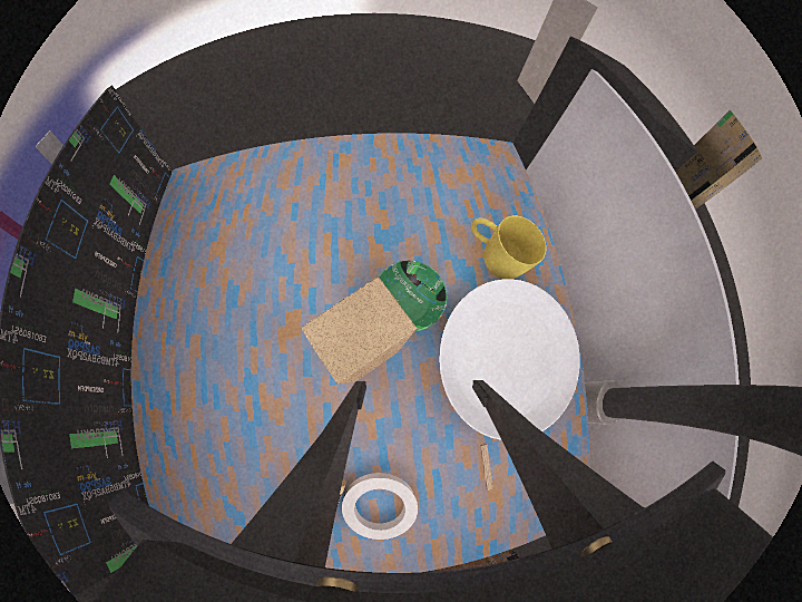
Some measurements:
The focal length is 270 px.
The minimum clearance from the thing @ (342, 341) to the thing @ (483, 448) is 8.0 inches.
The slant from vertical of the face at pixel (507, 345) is 90 deg.
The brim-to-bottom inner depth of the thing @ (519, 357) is 1.2 inches.
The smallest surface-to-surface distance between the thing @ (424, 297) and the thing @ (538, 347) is 0.5 inches.
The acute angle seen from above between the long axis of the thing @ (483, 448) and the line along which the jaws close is 80 deg.
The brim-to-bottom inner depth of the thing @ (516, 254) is 2.8 inches.
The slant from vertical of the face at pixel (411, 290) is 90 deg.
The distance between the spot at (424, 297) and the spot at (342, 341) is 9.6 inches.
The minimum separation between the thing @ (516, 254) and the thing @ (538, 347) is 0.4 inches.
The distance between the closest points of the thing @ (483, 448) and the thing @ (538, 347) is 1.1 inches.
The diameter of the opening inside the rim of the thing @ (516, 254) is 3.5 inches.
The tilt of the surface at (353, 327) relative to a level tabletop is 0 deg.
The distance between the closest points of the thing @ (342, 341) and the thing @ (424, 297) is 0.3 inches.
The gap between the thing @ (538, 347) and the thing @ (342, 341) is 2.3 inches.
